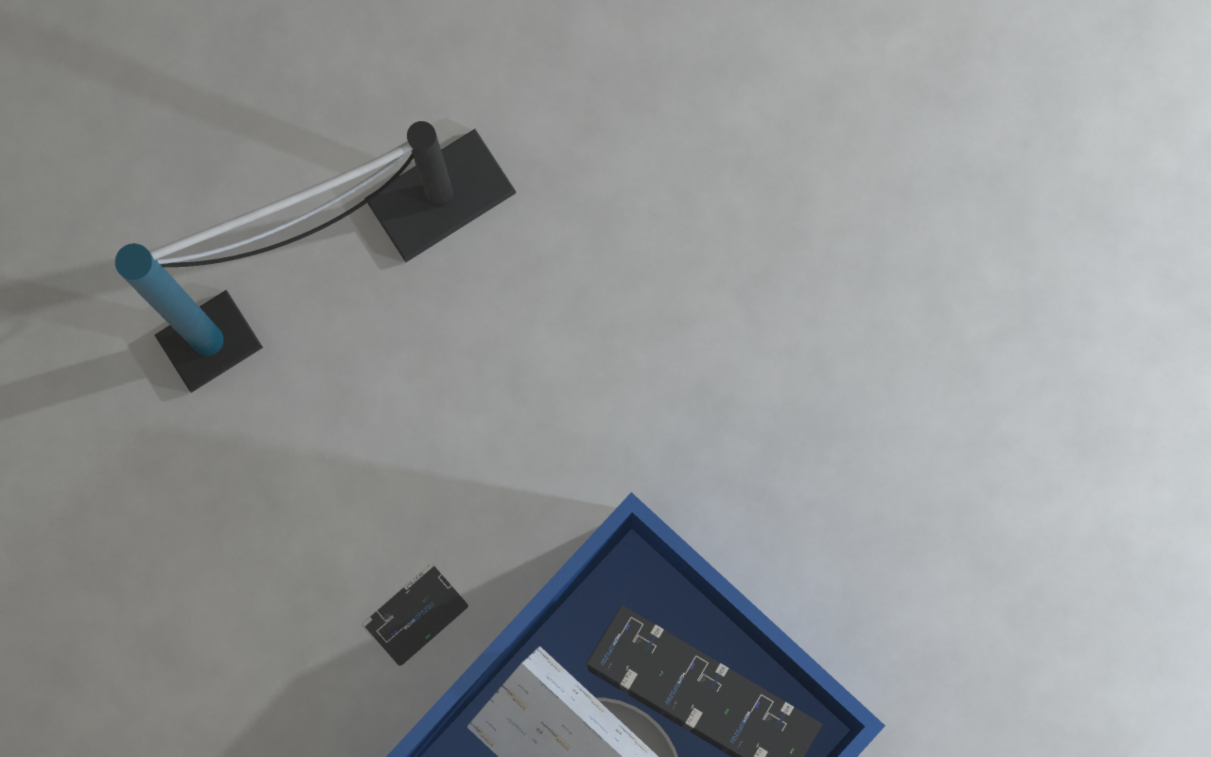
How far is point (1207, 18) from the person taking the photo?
2734mm

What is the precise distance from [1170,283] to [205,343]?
90.7cm

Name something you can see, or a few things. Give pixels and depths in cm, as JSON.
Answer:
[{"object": "card", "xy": [415, 614], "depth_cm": 265.9}]

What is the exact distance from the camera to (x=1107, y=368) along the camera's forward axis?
268.8 cm

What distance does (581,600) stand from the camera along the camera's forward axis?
2.658 metres

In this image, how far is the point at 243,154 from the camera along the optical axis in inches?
107.18

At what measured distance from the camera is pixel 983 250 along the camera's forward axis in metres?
2.704

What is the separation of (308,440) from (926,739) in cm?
64.0

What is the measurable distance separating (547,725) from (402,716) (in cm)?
23.0

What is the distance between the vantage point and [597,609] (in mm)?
2656

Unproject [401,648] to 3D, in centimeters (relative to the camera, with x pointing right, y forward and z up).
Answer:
(-19.0, 265.5, -25.1)

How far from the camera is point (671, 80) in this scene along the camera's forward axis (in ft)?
8.955

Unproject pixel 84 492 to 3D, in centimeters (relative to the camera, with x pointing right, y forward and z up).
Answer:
(-48.9, 267.8, -10.7)

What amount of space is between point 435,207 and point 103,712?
1.851 ft

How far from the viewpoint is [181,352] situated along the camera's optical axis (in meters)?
2.681
